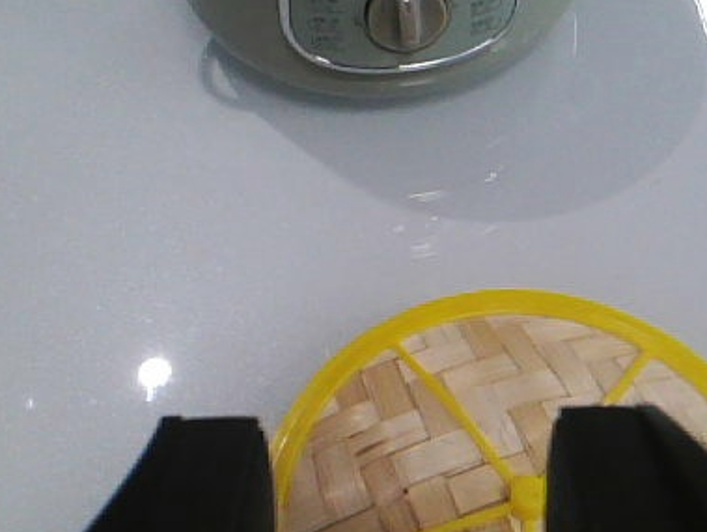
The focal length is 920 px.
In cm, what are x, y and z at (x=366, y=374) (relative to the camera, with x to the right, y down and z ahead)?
(0.6, 4.8, 41.4)

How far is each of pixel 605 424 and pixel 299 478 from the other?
290 millimetres

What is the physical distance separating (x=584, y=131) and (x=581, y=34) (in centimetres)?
7.9

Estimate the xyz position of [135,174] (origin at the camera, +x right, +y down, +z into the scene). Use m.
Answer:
(-0.122, -0.051, 0.517)

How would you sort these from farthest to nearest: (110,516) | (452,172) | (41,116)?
(41,116) → (452,172) → (110,516)

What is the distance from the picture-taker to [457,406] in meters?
0.391

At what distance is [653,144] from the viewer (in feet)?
1.654

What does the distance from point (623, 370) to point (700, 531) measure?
1.075 ft

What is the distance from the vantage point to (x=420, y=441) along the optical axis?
383 mm

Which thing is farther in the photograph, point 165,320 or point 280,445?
point 165,320

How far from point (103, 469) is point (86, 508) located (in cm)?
1.8

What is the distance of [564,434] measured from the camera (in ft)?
0.360

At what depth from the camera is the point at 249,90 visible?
0.547m

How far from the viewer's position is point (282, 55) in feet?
1.604

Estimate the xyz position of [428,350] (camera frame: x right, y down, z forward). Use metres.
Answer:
(0.034, 0.038, 0.417)

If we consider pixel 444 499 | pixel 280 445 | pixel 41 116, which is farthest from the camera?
pixel 41 116

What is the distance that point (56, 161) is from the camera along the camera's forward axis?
1.725 ft

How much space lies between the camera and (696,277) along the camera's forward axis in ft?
1.495

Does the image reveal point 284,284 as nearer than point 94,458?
No

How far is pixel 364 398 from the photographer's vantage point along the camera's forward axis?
405 mm

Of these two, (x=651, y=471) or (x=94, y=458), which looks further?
(x=94, y=458)

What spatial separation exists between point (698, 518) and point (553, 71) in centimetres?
48.0

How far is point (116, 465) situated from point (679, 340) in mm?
268
